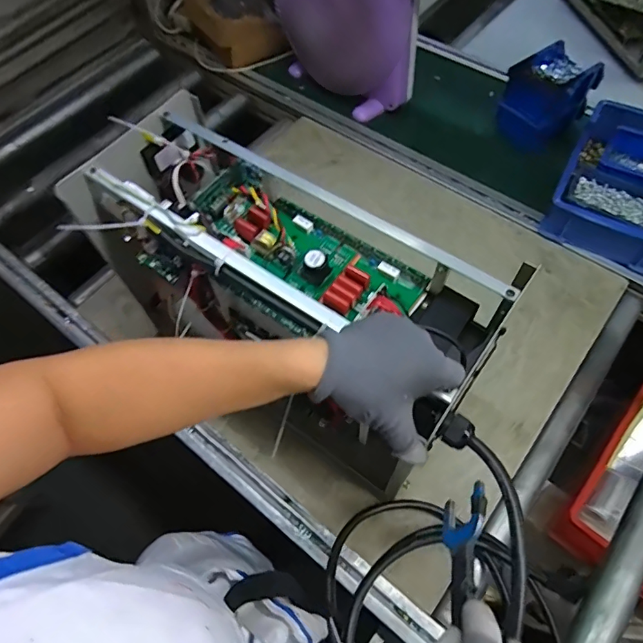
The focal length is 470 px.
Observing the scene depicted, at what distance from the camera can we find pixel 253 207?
1.723 feet

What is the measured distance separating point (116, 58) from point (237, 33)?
335mm

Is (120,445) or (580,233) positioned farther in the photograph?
(580,233)

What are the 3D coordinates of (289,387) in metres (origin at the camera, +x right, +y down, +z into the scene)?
(-0.022, 0.047, 0.333)

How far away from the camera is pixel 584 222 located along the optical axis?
0.766m

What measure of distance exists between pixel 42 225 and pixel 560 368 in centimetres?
101.7

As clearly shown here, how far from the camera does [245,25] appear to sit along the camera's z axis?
104.1cm

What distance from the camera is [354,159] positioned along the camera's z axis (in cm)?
92.7

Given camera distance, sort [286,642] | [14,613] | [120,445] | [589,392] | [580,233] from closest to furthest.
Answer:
[14,613]
[120,445]
[286,642]
[589,392]
[580,233]

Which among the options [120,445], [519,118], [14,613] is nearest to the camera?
[14,613]

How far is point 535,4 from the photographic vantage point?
1.170 meters

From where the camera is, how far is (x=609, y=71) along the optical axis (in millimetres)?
1043

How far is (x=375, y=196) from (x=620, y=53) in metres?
0.668

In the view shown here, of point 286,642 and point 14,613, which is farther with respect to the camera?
point 286,642

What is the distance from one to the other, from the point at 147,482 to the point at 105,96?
0.900m

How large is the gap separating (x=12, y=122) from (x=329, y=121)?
73.0 centimetres

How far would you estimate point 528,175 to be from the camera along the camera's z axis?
975 millimetres

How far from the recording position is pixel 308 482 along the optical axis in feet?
2.141

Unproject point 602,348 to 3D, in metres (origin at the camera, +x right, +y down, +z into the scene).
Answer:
(0.430, 0.041, 0.724)

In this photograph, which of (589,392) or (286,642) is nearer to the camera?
(286,642)

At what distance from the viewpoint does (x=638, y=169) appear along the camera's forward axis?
2.740ft

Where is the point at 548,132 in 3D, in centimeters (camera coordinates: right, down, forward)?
(44.4, -37.0, 92.4)

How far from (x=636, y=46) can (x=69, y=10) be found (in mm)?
1255
